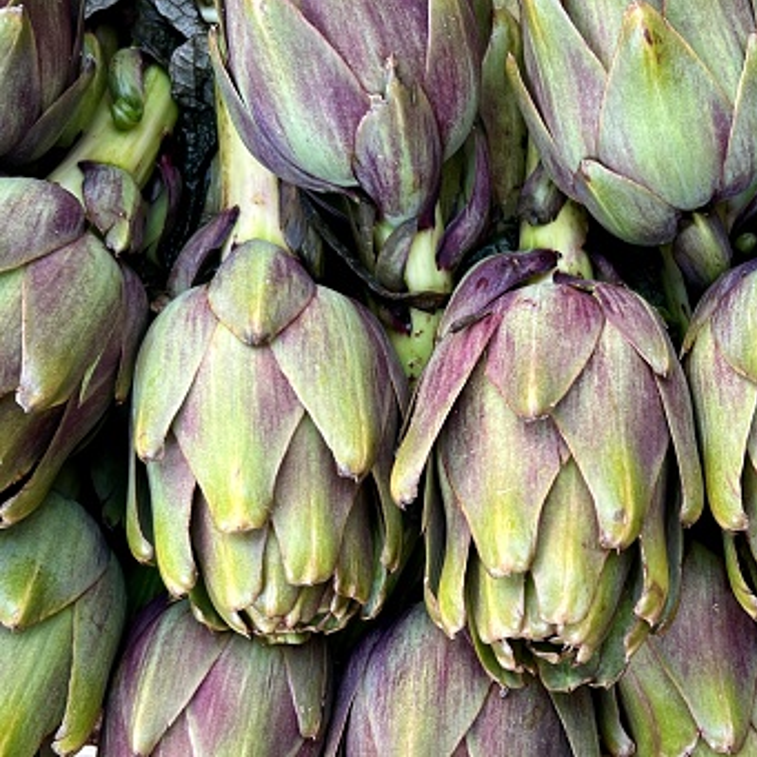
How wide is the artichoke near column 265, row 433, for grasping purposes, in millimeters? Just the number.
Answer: 68
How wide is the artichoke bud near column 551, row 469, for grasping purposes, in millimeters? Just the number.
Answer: 76
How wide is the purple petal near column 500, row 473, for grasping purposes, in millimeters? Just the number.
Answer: 28
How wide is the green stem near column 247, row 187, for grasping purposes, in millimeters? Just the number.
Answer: 17
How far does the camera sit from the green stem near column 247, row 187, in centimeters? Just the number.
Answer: 47.3
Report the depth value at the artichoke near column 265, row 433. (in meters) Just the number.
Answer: 0.421
